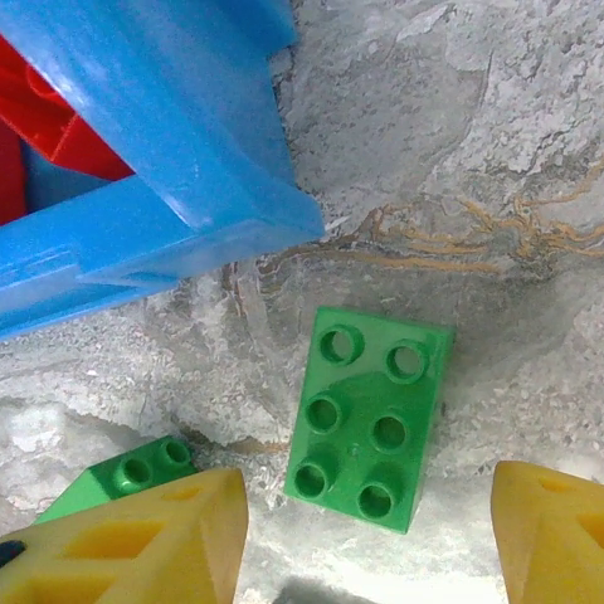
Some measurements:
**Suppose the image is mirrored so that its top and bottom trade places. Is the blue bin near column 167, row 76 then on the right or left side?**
left

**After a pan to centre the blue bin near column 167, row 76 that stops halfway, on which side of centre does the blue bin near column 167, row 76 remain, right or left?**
left

